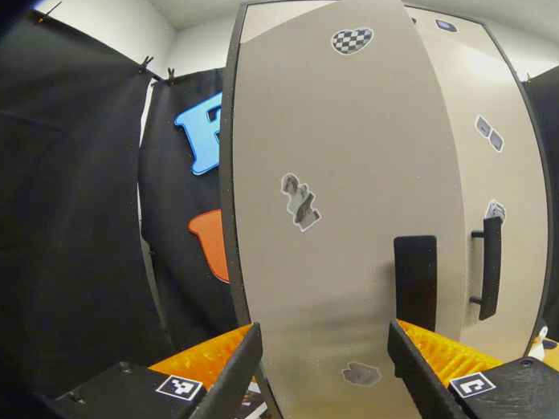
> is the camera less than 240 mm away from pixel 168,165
No.
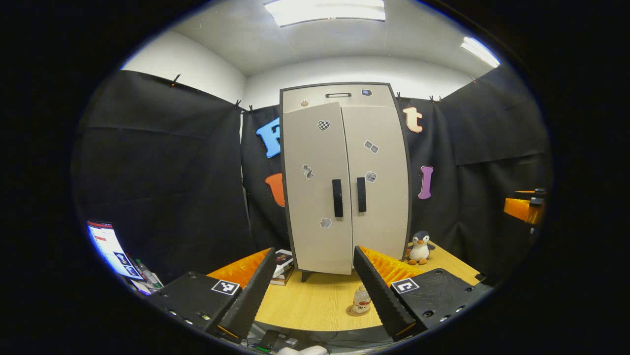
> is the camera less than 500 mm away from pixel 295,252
Yes.
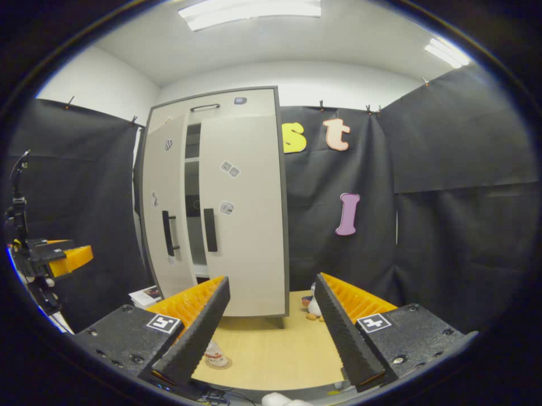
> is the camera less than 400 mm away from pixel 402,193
No.
